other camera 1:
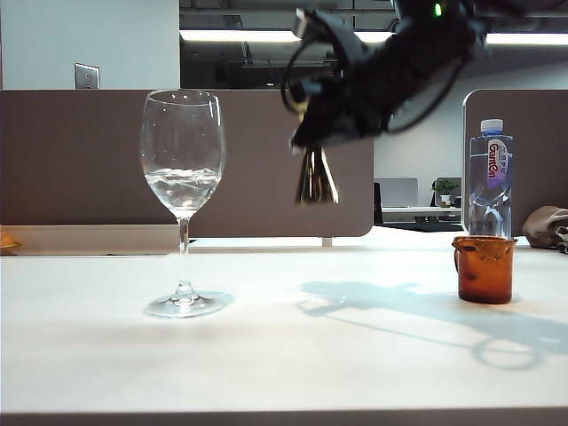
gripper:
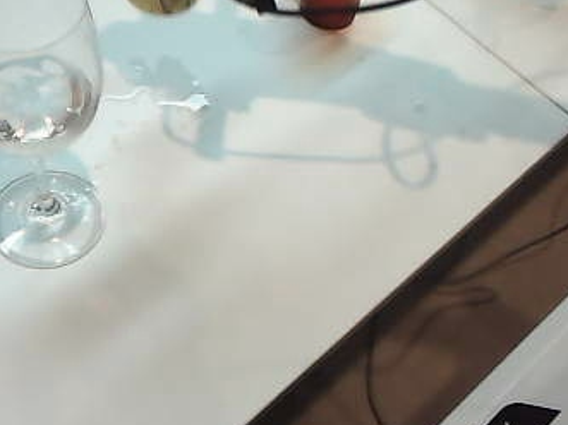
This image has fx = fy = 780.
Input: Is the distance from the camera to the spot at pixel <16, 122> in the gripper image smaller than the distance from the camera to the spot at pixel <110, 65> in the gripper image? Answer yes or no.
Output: yes
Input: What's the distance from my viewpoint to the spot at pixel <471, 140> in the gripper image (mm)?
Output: approximately 624 mm
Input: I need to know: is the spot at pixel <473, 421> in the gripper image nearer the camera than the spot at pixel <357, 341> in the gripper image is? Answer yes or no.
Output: yes
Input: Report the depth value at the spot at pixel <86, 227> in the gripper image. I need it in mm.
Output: approximately 525 mm
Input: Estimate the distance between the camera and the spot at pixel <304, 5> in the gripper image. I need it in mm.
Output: approximately 652 mm
